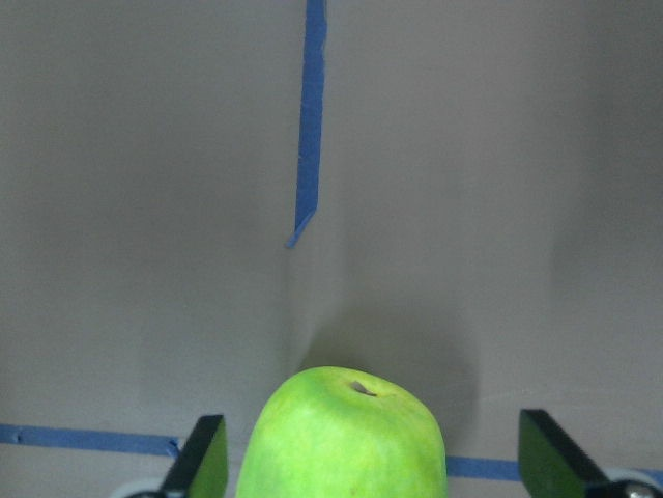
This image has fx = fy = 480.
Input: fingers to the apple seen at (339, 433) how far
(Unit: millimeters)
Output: roughly 20 mm
